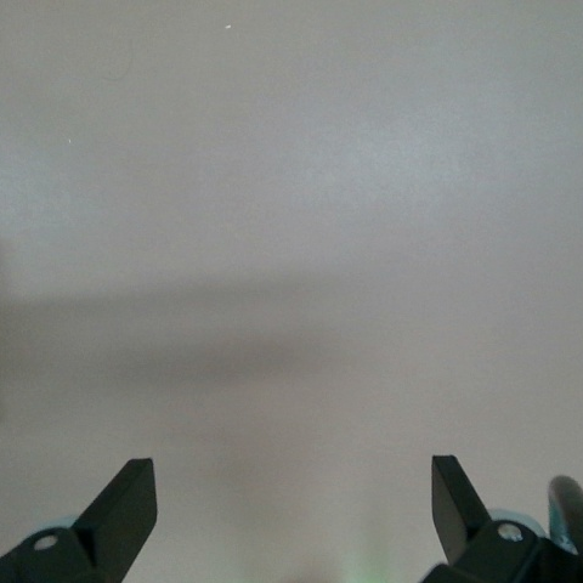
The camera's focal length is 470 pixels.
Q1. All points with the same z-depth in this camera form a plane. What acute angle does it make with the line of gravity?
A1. About 80°.

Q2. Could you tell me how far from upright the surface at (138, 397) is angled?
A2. About 90°.

